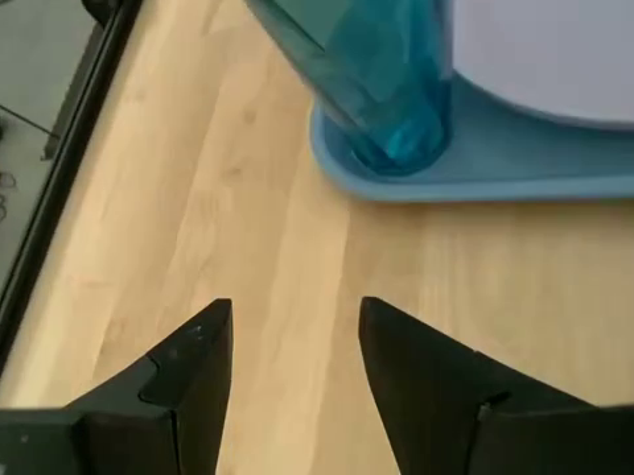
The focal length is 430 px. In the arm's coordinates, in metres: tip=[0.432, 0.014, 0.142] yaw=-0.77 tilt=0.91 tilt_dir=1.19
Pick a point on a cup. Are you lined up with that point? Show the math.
Cup: at (369, 79)
Spot straight below the gripper: (406, 388)
Offset right in the picture ≈ 0.019 m (as if seen from straight overhead; perspective puts the point's pixel left of the landing spot)
Offset up in the picture ≈ 0.115 m
Picture right, in the arm's axes = (cos(yaw), sin(yaw)) = (cos(-0.77), sin(-0.77)) = (0.718, -0.696)
Picture up, in the arm's axes = (-sin(yaw), cos(yaw)) = (0.696, 0.718)
Move = offset right * picture right + offset up * picture up = 0.019 * (0.718, -0.696) + 0.115 * (0.696, 0.718) = (0.094, 0.069) m
New position = tip + move = (0.432, 0.014) + (0.094, 0.069) = (0.526, 0.083) m
Length of the move = sqrt(0.094^2 + 0.069^2) = 0.117 m
Lined up (within 0.02 m)? 0.117 >= 0.02, so no
